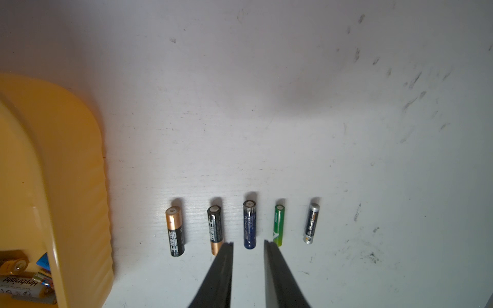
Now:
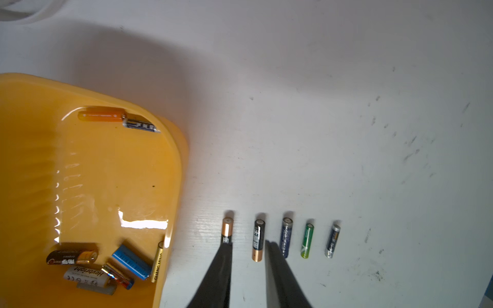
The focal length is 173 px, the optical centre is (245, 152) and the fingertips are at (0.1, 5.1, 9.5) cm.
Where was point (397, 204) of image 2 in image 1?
[396, 170]
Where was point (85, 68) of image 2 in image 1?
out of view
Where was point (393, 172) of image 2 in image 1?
[388, 128]
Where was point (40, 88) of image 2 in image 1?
out of view
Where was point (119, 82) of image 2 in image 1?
out of view
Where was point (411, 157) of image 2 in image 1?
[414, 104]
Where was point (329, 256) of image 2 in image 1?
[309, 241]
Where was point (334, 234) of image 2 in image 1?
[313, 215]
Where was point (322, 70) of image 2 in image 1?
out of view
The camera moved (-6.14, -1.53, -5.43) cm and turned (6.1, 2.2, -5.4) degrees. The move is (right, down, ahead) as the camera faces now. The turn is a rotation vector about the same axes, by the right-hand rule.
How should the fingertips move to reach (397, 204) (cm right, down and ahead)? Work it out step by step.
Same point in image 1: (396, 170)
Lens distortion: small
With the camera's turn undone = (396, 170) rotated by (-6.1, -2.2, 5.4) degrees = (384, 202)
Disparity in x = 384 - 397 = -13 px
Pixels from centre = 384 - 245 = 139 px
Depth = (focal length × move right - pixels from centre × move ahead) / disparity = (173 × (-6.14) - 139 × (-5.43)) / (-13) = (-1062.22 - (-754.77)) / (-13) = -307.45 / (-13) = 23.6 cm
Right of the camera ≈ 20.8 cm
Down from the camera ≈ 6.5 cm
Offset = (right, down, depth) - fingertips = (20.8, 6.5, 23.6) - (0.1, 5.1, 9.5) = (20.7, 1.4, 14.1) cm
Would closing now pinch that exact spot? no
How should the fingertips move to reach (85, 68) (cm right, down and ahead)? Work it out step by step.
Same point in image 1: out of view, so can't triangulate
Depth ≈ 18.2 cm
Right of the camera ≈ -16.9 cm
Down from the camera ≈ -8.3 cm
Offset = (right, down, depth) - fingertips = (-16.9, -8.3, 18.2) - (0.1, 5.1, 9.5) = (-17.0, -13.4, 8.7) cm
Would closing now pinch that exact spot? no
